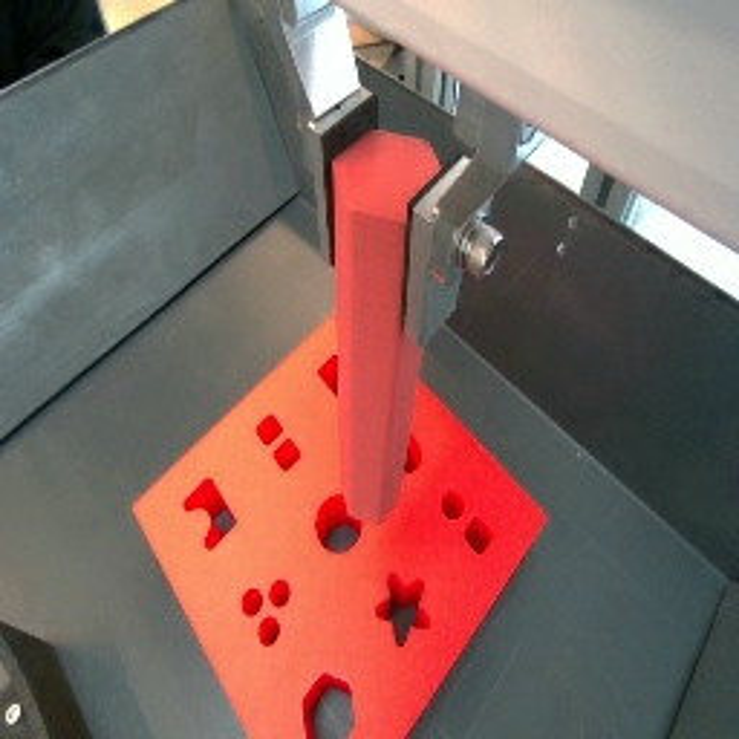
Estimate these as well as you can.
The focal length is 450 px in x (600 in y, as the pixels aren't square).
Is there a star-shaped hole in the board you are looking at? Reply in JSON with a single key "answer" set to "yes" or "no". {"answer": "yes"}
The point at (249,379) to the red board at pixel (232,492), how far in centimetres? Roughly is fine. 12 centimetres
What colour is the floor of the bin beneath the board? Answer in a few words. Dark grey
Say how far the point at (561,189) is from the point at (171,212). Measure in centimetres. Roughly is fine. 40 centimetres
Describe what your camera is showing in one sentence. A gripper holds a long, faceted red peg upright above a red board with variously shaped holes, inside a grey-walled bin.
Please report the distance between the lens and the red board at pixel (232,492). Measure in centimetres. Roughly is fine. 35 centimetres
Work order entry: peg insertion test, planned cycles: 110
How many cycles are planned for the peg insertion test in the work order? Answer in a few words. 110 cycles
